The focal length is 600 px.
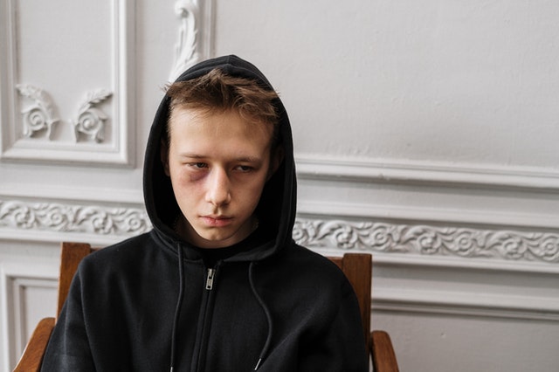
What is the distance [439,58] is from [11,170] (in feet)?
3.58

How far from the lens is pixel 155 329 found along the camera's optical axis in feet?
3.89

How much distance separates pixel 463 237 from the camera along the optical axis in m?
1.50

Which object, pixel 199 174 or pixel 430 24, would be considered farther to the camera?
pixel 430 24

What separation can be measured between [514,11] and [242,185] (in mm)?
797

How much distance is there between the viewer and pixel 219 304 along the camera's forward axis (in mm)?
1188

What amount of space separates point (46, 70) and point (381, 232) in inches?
36.0

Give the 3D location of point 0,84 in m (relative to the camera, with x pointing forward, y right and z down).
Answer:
(1.46, -0.68, -0.25)

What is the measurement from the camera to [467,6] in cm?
139

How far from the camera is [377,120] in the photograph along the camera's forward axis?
4.76ft

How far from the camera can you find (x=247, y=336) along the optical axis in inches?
46.5

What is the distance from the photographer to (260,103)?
3.47 feet

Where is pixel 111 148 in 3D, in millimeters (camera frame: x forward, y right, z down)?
(1492, -418, -92)

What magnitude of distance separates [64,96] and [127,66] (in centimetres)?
18

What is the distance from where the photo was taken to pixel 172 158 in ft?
3.60

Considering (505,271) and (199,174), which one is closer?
(199,174)

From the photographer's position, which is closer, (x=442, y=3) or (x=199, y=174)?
(x=199, y=174)

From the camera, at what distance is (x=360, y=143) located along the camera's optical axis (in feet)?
4.81

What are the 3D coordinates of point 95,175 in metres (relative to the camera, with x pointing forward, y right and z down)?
(1.51, -0.46, -0.03)

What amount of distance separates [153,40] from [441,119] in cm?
72

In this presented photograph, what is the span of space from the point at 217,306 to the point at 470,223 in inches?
26.9
